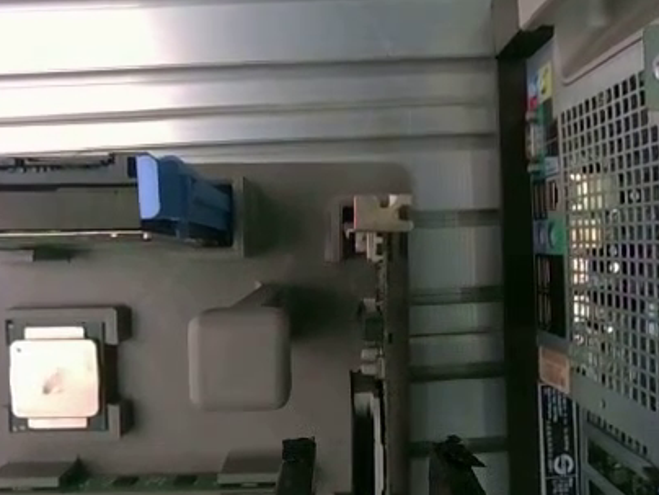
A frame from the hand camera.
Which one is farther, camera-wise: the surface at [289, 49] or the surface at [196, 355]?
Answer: the surface at [289, 49]
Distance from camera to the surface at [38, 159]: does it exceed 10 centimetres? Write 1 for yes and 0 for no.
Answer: 1
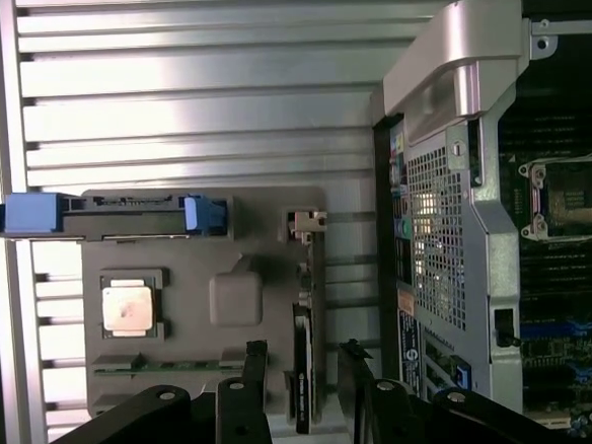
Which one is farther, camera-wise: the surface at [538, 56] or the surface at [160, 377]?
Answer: the surface at [160, 377]
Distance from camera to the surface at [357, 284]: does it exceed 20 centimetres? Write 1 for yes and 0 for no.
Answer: 1
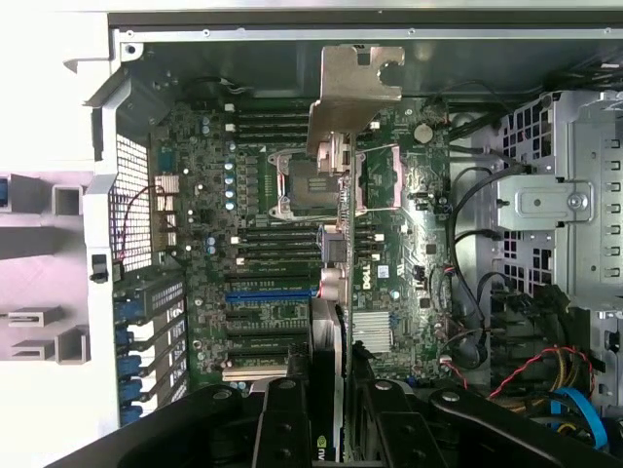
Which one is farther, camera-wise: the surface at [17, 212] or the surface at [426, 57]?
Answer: the surface at [17, 212]
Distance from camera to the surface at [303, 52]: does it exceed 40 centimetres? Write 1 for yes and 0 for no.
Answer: 0
